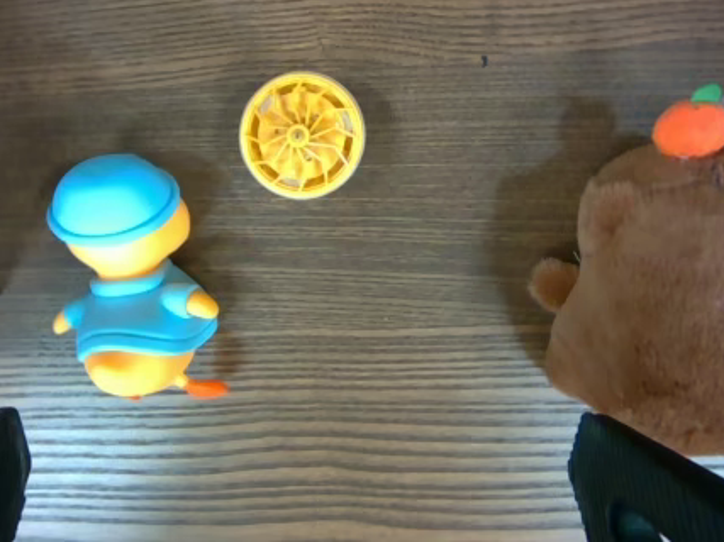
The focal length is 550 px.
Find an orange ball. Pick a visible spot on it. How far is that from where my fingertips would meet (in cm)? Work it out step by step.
Where the fingertips would meet: at (302, 437), depth ~ 9.5 cm
Orange ball: at (694, 126), depth ~ 19.1 cm
Ahead = object depth - fingertip depth = 19.1 - 9.5 = 9.6 cm
Right of the fingertips ~ 13.7 cm
Down from the fingertips ~ -7.3 cm
Total distance = sqrt(ahead**2 + right**2 + down**2) = sqrt(9.6**2 + 13.7**2 + (-7.3)**2) = 18.3 cm
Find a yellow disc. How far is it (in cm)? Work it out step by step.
Location: (302, 124)
Opposite edges: (301, 73), (301, 199)
Size in pixels = 199 - 73 = 126 px
Real size ~ 5.1 cm
Distance from the camera = focal length * real size / size in pixels = 550 * 5.1 / 126 = 22.3 cm
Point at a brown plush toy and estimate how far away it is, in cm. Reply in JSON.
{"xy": [699, 349], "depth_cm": 17.2}
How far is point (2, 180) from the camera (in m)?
0.265
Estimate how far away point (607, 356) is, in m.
0.196
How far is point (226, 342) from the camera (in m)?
0.268
